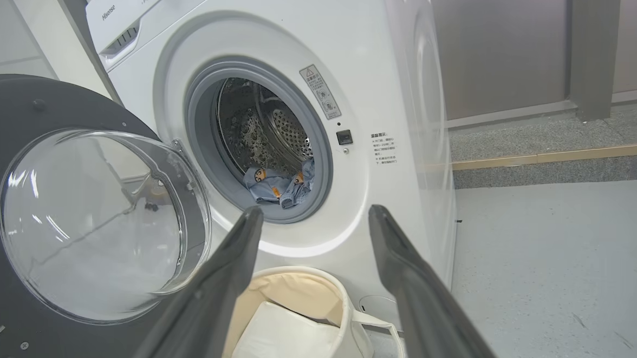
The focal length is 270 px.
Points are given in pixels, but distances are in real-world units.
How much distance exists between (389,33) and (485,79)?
3.298 ft

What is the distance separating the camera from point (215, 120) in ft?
2.017

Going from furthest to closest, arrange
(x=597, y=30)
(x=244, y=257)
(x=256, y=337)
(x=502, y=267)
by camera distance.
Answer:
(x=597, y=30) > (x=502, y=267) > (x=256, y=337) > (x=244, y=257)

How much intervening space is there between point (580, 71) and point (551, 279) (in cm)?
79.8

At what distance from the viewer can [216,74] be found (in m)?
0.466

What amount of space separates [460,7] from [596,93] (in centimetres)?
57.2

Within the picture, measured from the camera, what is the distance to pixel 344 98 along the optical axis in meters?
0.380

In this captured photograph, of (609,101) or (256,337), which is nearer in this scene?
(256,337)

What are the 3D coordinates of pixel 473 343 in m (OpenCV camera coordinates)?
(0.034, 0.036, 0.058)

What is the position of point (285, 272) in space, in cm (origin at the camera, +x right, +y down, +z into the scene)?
(-7.7, 21.4, 61.5)

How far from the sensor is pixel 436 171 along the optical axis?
20.57 inches

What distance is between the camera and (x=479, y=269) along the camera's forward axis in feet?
2.267

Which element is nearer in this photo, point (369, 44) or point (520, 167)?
point (369, 44)

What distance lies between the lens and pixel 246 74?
0.428 m

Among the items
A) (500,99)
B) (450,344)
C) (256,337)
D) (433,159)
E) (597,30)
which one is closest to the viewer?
(450,344)

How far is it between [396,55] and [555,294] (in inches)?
25.01

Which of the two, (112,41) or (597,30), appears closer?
(112,41)

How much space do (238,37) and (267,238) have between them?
0.434 meters

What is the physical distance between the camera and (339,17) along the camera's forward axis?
0.320 m

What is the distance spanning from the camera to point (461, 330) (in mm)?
61

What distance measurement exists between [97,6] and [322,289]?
2.428 ft

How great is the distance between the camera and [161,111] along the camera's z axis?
22.30 inches

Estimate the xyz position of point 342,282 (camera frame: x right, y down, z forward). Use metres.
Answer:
(0.050, 0.217, 0.567)
